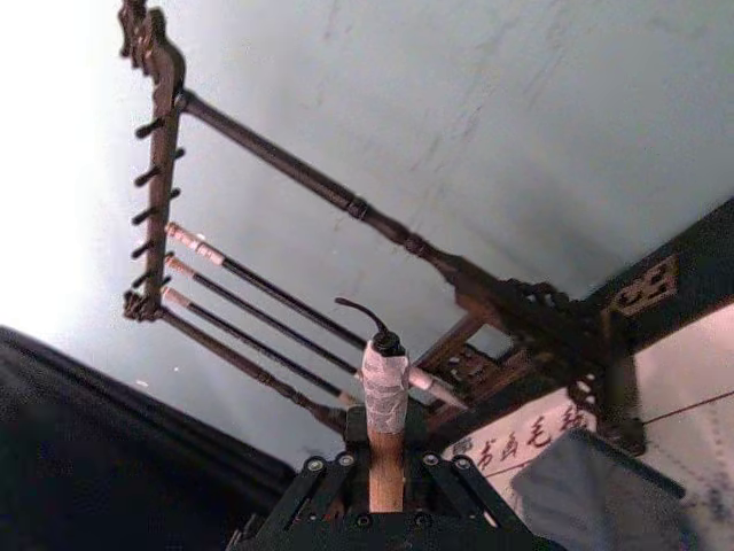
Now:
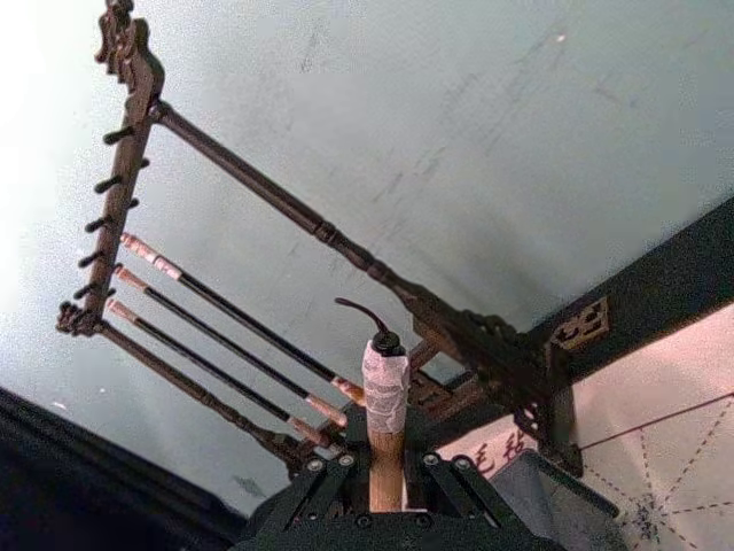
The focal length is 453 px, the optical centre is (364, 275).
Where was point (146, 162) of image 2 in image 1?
[181, 152]
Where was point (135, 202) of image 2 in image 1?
[177, 192]
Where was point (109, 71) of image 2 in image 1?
[134, 65]
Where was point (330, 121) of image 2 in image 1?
[360, 90]
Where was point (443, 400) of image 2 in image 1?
[493, 373]
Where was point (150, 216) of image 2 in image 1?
[196, 203]
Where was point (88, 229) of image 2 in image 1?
[134, 221]
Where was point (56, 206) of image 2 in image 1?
[114, 200]
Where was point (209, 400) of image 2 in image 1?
[265, 377]
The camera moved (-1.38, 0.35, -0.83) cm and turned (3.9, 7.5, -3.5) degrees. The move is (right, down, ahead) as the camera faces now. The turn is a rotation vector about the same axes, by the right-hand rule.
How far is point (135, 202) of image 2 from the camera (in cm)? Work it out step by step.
In image 1: (177, 192)
Lens distortion: small
Corrected for the turn = (177, 192) rotated by (-3.9, -7.5, 3.5) degrees = (111, 206)
Parallax in x = 111 - 135 = -24 px
Pixels from centre = 111 - 364 = -253 px
Depth = (focal length * move right - pixels from centre * move ahead) / parallax = (453 * (-1.38) - (-253) * (-0.83)) / (-24) = (-625.14 - 209.99) / (-24) = -835.13 / (-24) = 34.8 cm
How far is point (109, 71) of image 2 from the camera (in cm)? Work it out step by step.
In image 1: (134, 65)
Lens distortion: small
Corrected for the turn = (134, 65) rotated by (-3.9, -7.5, 3.5) degrees = (76, 71)
Parallax in x = 76 - 109 = -33 px
Pixels from centre = 76 - 364 = -288 px
Depth = (focal length * move right - pixels from centre * move ahead) / parallax = (453 * (-1.38) - (-288) * (-0.83)) / (-33) = (-625.14 - 239.04) / (-33) = -864.18 / (-33) = 26.2 cm
